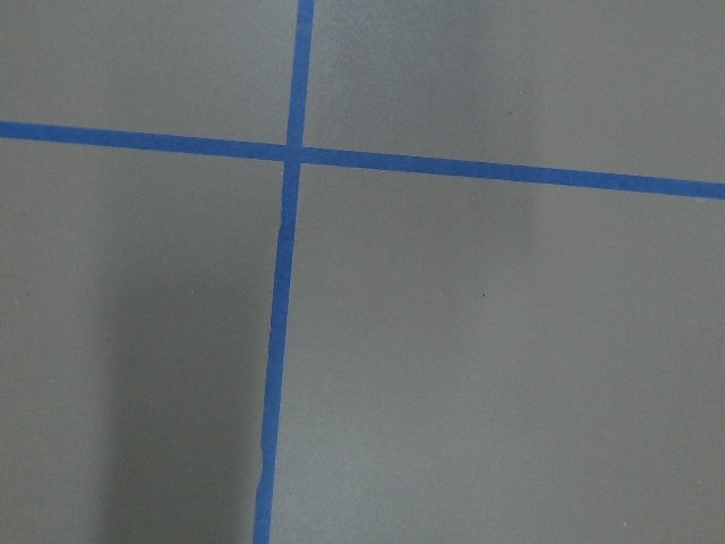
Question: What's the distance to pixel x=493, y=337 from the camera position? Give it in cm.
Answer: 33.1

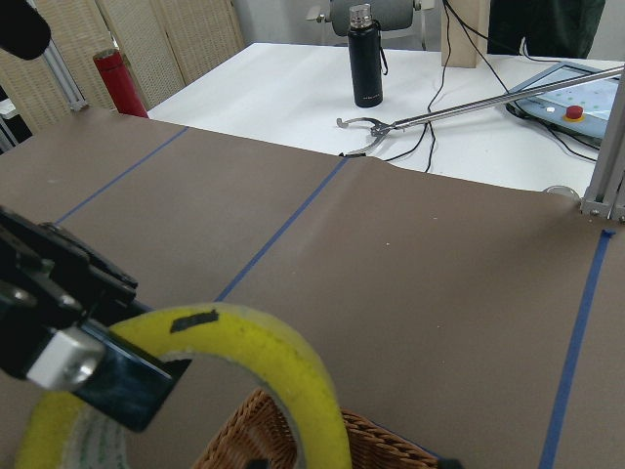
Question: What's the distance to pixel x=315, y=178 from the camera position? Give it in cm.
Answer: 75.8

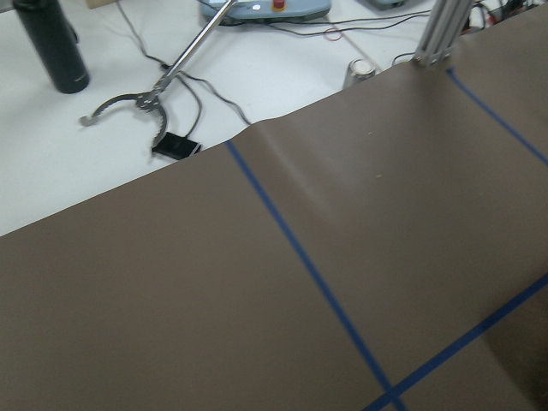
Question: What's the distance to pixel x=450, y=302 from the camera position? Give it in cm.
Answer: 48.2

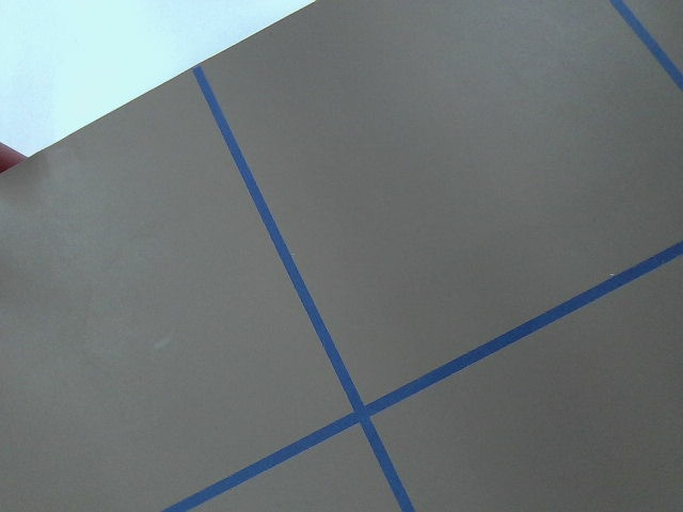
Question: What's the distance to pixel x=501, y=192 from the camera position? Give it in cm.
Answer: 46.4

